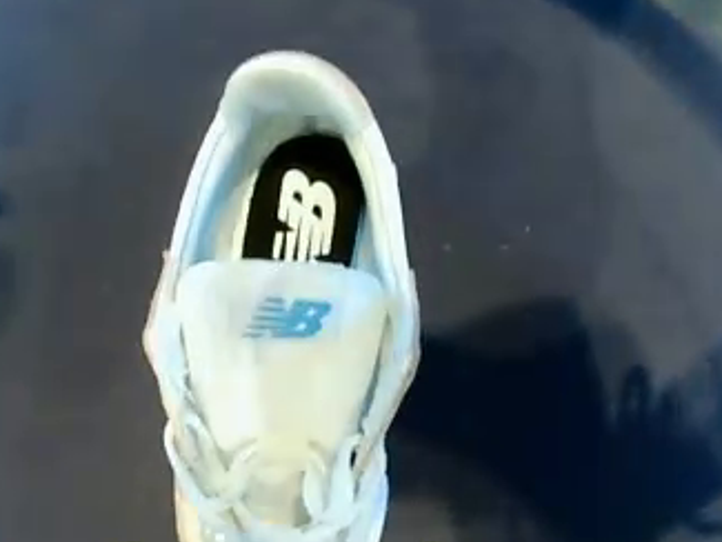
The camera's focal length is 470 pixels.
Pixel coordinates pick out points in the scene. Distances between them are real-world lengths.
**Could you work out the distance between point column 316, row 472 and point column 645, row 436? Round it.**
23 centimeters

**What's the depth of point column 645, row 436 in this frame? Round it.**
25 centimeters

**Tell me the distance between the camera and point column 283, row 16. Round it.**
29 centimeters

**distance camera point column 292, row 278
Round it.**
16 centimeters

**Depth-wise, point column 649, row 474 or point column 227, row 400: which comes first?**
Point column 227, row 400

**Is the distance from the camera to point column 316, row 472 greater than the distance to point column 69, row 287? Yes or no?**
No

